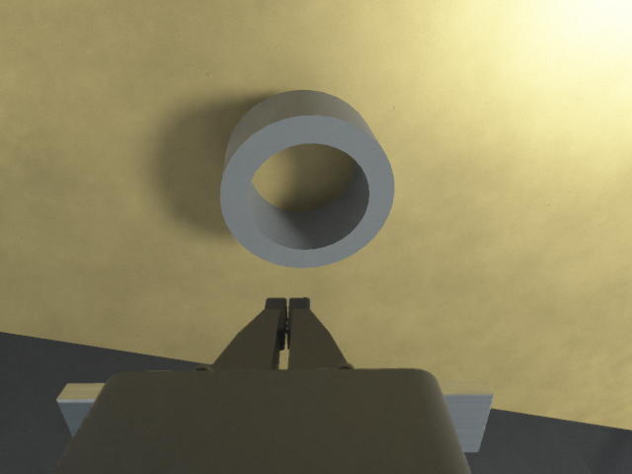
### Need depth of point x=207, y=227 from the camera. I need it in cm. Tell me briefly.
Roughly 30.7 cm.

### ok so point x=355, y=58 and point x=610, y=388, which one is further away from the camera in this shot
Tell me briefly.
Point x=610, y=388, I'd say.

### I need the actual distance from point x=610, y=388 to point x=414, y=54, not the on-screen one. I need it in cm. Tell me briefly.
Straight line: 53.0 cm.

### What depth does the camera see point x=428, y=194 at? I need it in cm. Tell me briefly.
It's 31.2 cm away.

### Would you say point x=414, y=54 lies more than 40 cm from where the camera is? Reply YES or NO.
NO.

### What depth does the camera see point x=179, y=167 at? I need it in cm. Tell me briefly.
27.5 cm, roughly.

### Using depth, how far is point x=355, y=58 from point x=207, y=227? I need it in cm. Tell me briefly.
About 16.1 cm apart.

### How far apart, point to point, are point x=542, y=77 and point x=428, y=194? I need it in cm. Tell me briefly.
It's about 10.7 cm.

